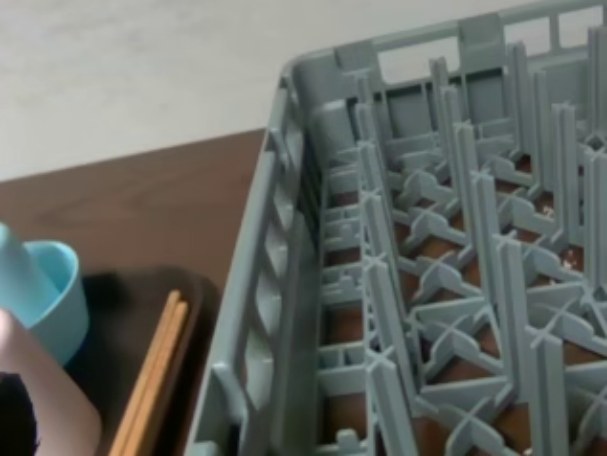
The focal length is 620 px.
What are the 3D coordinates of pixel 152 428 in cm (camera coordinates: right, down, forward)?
(-7.7, 10.1, 32.3)

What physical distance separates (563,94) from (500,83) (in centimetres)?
4.6

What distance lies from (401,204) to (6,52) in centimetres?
42.1

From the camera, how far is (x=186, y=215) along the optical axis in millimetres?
520

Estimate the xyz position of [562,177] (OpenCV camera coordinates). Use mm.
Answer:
(152, -30, 357)

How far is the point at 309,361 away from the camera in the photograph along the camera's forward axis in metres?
0.31

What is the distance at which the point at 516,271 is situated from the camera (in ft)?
0.85

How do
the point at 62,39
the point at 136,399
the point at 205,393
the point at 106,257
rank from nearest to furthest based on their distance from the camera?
the point at 205,393 < the point at 136,399 < the point at 106,257 < the point at 62,39

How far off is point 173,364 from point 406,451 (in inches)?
6.34

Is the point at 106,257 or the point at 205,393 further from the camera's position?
the point at 106,257

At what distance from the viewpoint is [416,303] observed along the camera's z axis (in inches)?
13.67

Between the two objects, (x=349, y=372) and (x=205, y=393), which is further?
(x=349, y=372)

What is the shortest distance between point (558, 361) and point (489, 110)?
0.28 meters

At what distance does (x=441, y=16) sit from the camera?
54.6 cm

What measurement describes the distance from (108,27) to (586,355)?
1.621 feet

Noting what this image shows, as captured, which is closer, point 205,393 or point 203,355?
point 205,393

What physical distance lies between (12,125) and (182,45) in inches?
8.13

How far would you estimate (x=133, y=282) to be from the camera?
1.493 ft

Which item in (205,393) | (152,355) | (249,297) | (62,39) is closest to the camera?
(205,393)

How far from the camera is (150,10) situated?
0.57m

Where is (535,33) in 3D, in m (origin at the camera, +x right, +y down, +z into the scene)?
(0.178, -0.150, 0.465)

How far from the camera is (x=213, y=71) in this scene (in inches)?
23.38

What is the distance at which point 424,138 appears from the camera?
47.3cm
